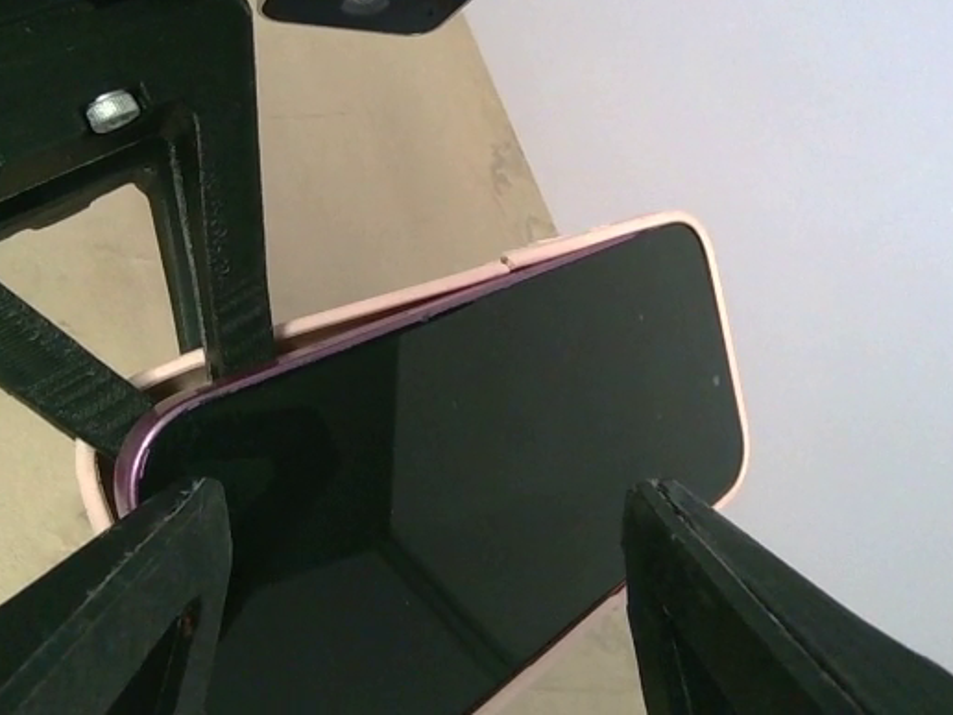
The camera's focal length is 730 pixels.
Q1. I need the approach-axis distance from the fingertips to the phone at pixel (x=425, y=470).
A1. 1.0 inches more.

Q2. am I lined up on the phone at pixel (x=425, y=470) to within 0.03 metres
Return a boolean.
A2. true

